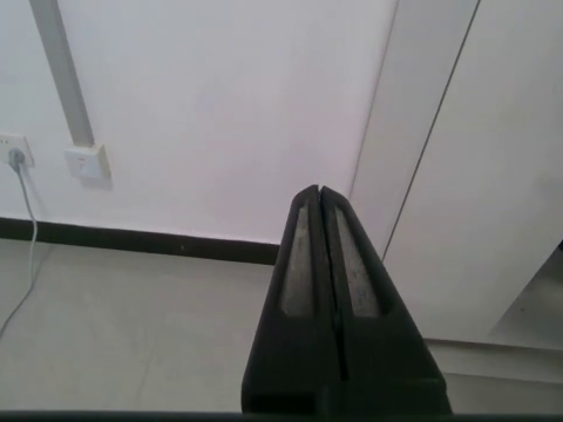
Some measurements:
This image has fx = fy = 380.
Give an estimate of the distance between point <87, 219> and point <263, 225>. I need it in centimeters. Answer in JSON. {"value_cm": 34.2}
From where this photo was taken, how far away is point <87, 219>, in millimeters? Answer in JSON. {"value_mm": 740}
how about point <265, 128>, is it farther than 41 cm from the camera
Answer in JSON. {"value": true}
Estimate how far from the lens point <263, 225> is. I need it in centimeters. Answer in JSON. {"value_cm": 73.8}
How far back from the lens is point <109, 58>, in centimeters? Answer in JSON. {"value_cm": 55.7}
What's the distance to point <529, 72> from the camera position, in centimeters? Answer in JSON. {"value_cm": 32.5}
